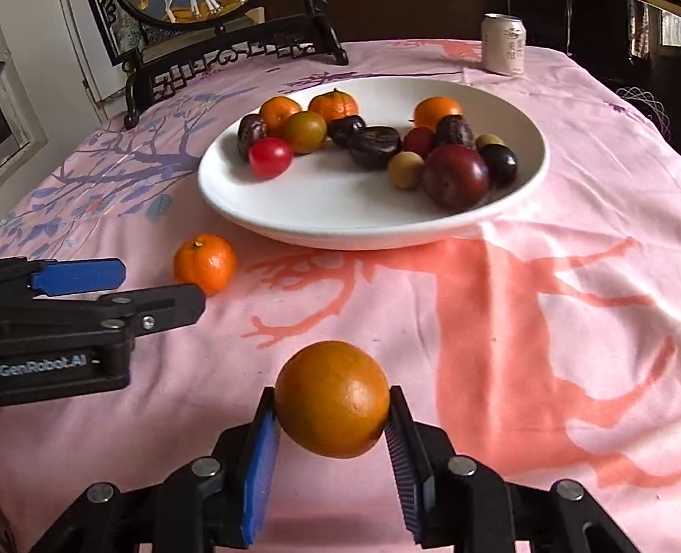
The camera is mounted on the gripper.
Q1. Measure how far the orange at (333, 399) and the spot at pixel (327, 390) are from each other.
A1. 0.3 cm.

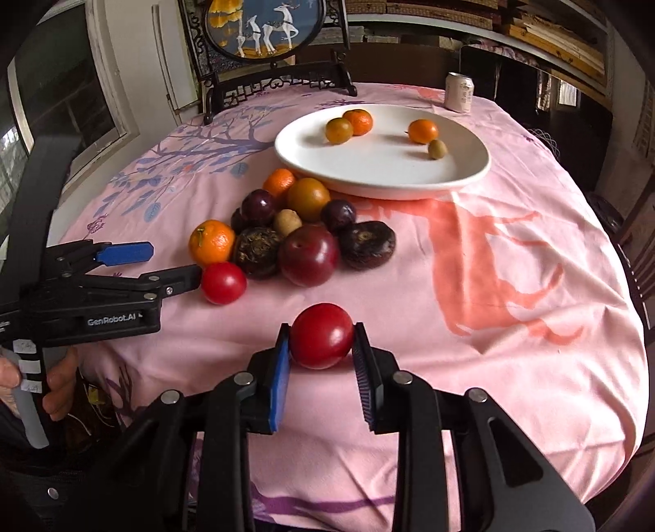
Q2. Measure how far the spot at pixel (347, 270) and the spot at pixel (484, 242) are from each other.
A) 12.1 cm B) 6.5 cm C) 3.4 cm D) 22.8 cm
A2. A)

